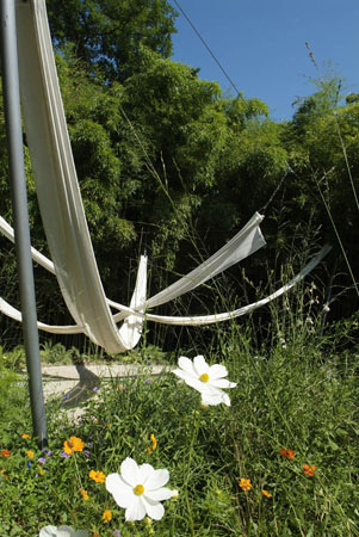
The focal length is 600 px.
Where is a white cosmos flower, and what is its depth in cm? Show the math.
Position in the image: (140, 489)
Edges: (110, 474), (163, 508)
Size in pixels = sqrt((163 - 110)^2 + (508 - 474)^2) = 63 px
True size: about 6.7 cm
Distance = focal length * true size / size in pixels = 600 * 6.7 / 63 = 63.8 cm
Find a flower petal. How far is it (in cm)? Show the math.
Position in the image: (119, 489)
Edges: (110, 474), (129, 505)
Size in pixels = sqrt((129 - 110)^2 + (505 - 474)^2) = 36 px
True size: about 3.8 cm
Distance = focal length * true size / size in pixels = 600 * 3.8 / 36 = 63.3 cm
